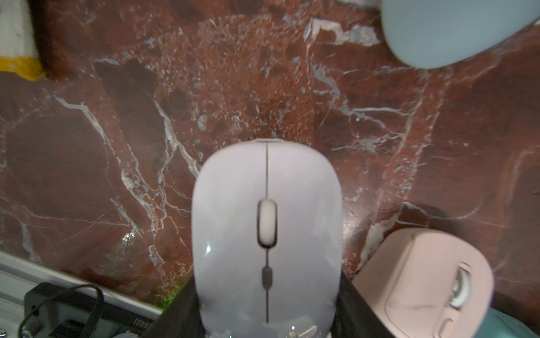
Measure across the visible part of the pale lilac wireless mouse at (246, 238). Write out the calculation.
Real size ≈ 5.3 cm
Opposite edges: (192, 239), (341, 238)
Size in pixels = sqrt((341 - 192)^2 + (239 - 238)^2) = 149 px
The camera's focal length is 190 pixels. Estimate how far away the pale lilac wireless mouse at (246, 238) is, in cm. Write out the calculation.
Distance from the camera = focal length * real size / size in pixels = 190 * 5.3 / 149 = 6.8 cm
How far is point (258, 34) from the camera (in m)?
0.10
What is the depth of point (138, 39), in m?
0.10
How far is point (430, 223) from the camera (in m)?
0.12
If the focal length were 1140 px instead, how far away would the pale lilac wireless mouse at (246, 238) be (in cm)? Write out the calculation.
Distance from the camera = focal length * real size / size in pixels = 1140 * 5.3 / 149 = 40.6 cm
